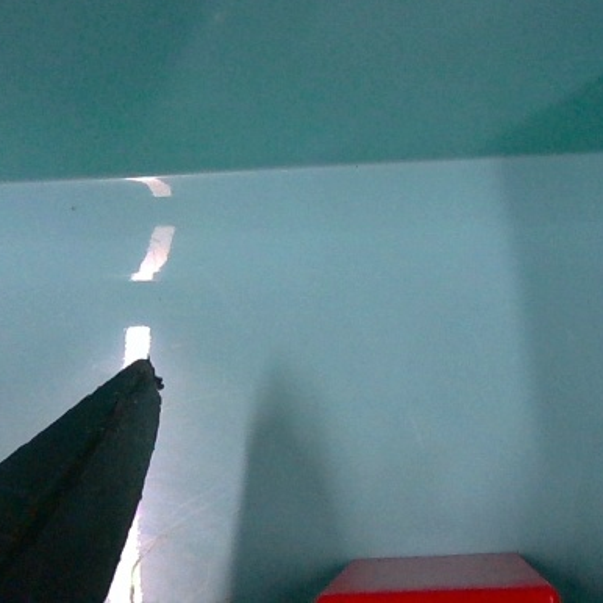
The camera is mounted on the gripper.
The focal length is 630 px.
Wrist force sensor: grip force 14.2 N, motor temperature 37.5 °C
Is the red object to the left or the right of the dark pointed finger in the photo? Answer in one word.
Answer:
Right
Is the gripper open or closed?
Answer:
Can't tell; only one finger shows
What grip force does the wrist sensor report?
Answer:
14.2 N
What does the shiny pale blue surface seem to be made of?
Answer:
Smooth plastic or painted metal
Compute the left/right, up/down and forward/back components of the move to the red block at [435, 575], in the hand frame.
Answer:
Right 2 millimetres; down 17 millimetres; back 22 millimetres
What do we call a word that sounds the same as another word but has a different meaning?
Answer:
It is called a homophone.
